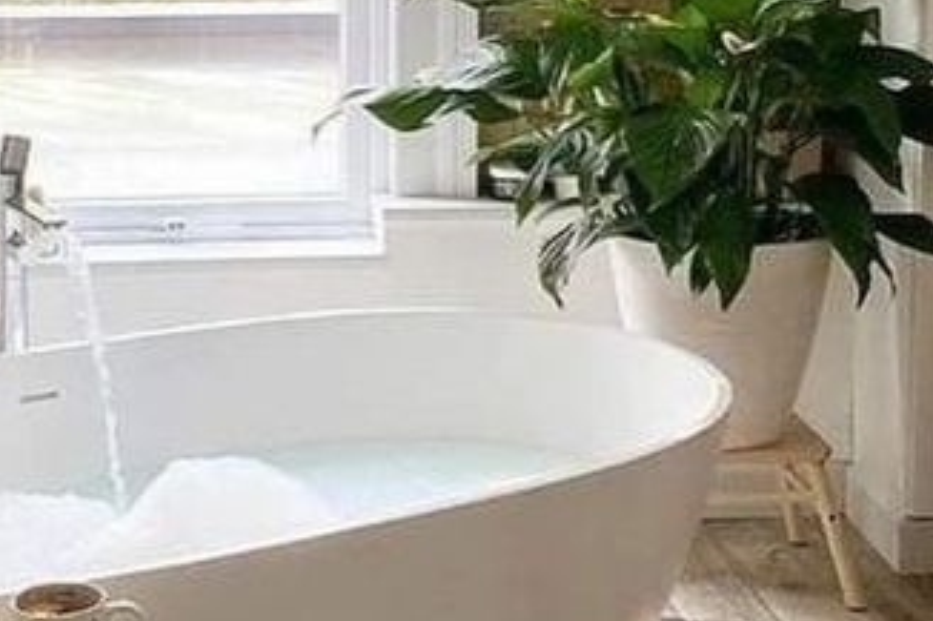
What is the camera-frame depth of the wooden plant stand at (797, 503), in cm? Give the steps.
Edges: (709, 501), (865, 606)
Physical span across the line of sight ≈ 32.6 cm
Span in pixels = √((865 − 709)² + (606 − 501)²) = 188 px
Focal length ≈ 2250 px
Depth = focal length × physical span / span in pixels = 2250 × 32.6 / 188 = 390.2 cm
